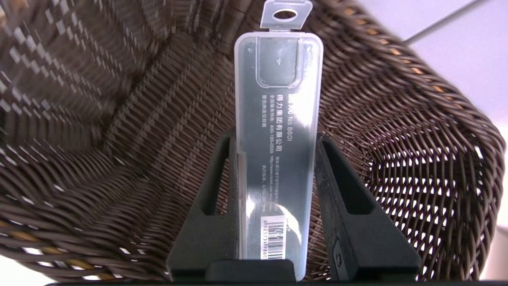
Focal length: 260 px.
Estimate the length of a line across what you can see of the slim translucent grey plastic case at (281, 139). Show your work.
Actual size ~ 4.9 cm
Edge pixels: (236, 138), (315, 140)
Size in the image = sqrt((315 - 236)**2 + (140 - 138)**2) = 79 px
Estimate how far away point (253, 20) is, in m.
0.19
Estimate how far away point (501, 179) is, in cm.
18.0
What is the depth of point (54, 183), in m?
0.13
